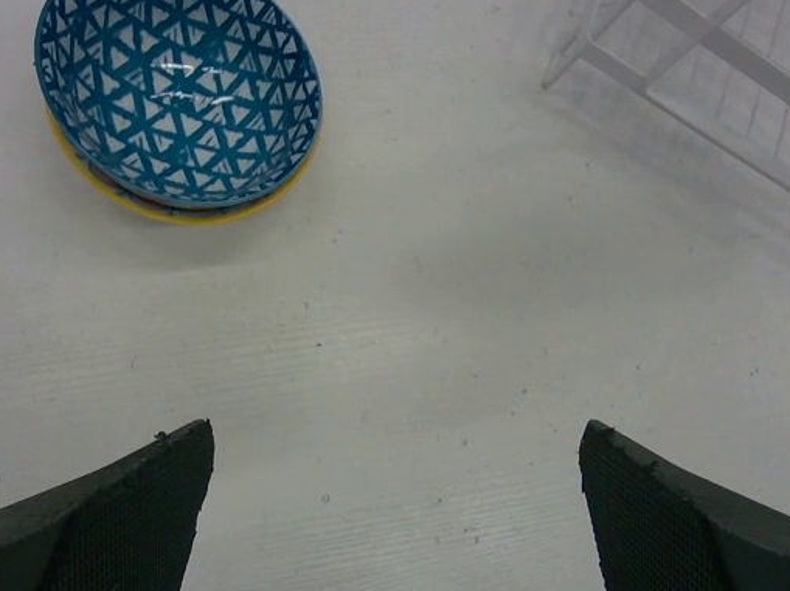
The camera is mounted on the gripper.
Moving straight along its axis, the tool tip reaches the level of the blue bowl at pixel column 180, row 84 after 234 mm.
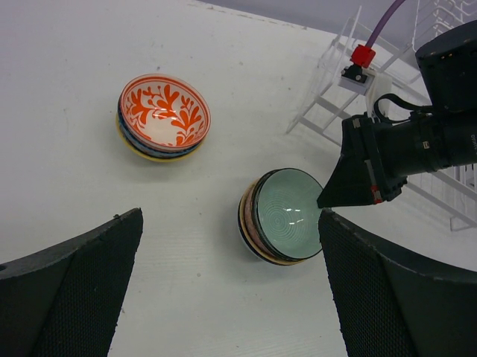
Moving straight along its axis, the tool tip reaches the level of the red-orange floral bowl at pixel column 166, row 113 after 272 mm.
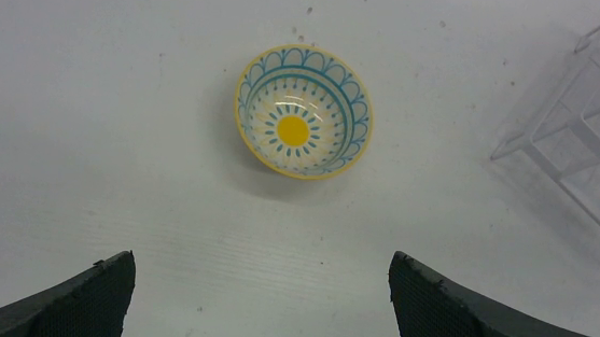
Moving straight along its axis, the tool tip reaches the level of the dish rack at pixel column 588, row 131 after 205 mm.
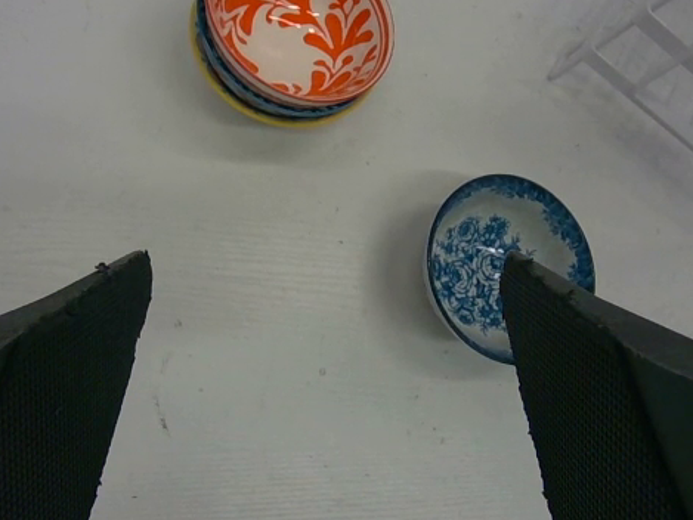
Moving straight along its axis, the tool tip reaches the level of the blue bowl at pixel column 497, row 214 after 175 mm.
